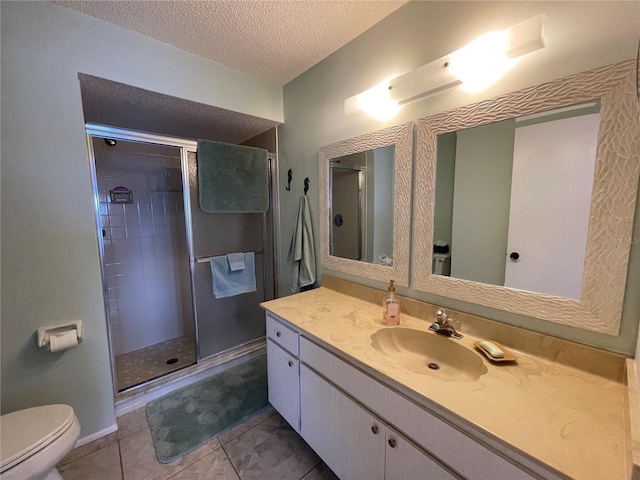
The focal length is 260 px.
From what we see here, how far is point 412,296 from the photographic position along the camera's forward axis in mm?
1397

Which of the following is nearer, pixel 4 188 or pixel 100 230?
pixel 4 188

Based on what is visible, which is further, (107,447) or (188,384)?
(188,384)

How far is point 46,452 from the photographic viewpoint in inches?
40.5

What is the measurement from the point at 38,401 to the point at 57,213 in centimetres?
102

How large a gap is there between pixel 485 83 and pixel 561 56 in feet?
0.77

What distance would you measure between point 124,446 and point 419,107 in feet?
8.19

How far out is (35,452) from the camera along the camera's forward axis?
1.00 metres

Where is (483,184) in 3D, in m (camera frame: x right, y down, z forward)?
(0.73, -0.25, 1.14)

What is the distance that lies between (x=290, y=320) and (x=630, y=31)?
1.63 metres

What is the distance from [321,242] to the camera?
6.31 feet

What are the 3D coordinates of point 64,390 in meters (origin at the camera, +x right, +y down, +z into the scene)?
(-1.44, 0.85, 1.45)

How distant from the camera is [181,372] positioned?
205cm

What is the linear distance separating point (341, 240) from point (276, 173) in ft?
3.27

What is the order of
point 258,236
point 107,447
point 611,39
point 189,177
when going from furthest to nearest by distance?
point 258,236, point 189,177, point 107,447, point 611,39

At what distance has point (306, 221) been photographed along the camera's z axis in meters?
1.98

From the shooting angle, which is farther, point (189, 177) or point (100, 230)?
point (189, 177)

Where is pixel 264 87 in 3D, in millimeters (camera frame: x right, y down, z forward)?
(-447, -1227, 2070)

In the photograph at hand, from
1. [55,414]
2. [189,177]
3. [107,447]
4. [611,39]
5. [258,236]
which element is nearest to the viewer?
[611,39]

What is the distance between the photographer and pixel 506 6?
100 centimetres

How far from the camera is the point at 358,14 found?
4.55ft

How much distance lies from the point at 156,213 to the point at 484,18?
2822mm

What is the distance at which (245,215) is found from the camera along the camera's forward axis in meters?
2.35
